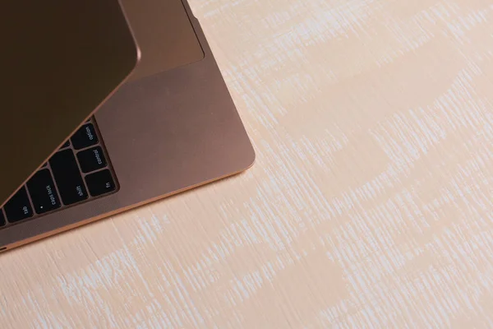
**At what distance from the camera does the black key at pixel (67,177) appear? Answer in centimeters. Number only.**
67.8

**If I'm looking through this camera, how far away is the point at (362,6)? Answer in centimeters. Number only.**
79.9

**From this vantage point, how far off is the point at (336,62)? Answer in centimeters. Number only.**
77.5

